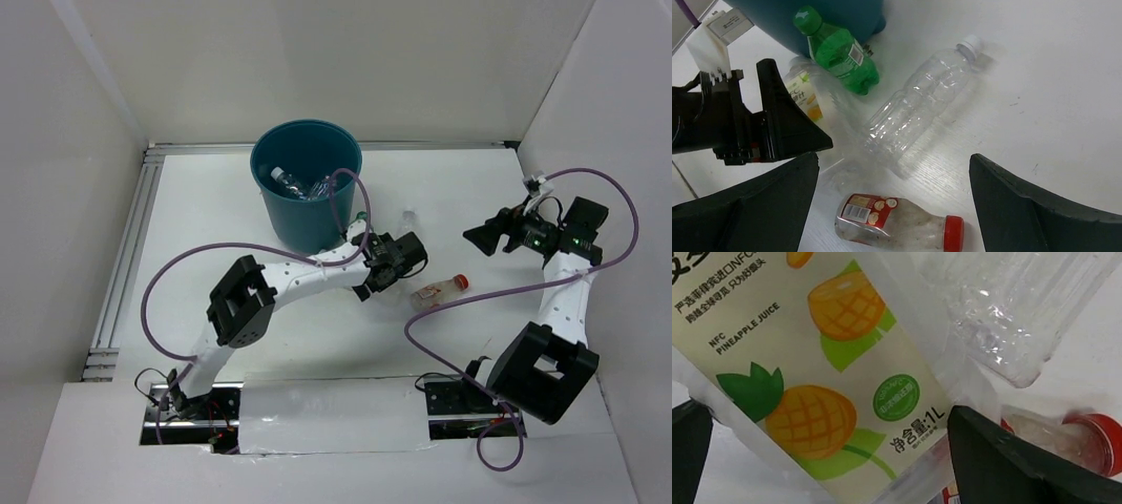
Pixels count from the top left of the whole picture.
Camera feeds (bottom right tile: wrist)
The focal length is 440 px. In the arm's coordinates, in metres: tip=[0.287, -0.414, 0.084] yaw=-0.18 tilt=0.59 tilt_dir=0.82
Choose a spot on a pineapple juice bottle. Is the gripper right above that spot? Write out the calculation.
Pineapple juice bottle: pixel (765, 315)
Where the gripper would land: (826, 413)
Offset right in the picture ≈ -0.020 m
Offset up in the picture ≈ 0.039 m
Picture right, in the arm's axes = (cos(yaw), sin(yaw)) = (cos(-0.18), sin(-0.18)) = (0.984, -0.179)
Picture up, in the arm's axes = (-sin(yaw), cos(yaw)) = (0.179, 0.984)
Move = offset right × picture right + offset up × picture up = -0.020 × (0.984, -0.179) + 0.039 × (0.179, 0.984) = (-0.013, 0.042) m
Goal = tip + move = (0.287, -0.414) + (-0.013, 0.042) = (0.274, -0.372) m
Length of the move = √((-0.013)² + 0.042²) = 0.044 m
Lined up (within 0.02 m)? 0.044 ≥ 0.02, so no
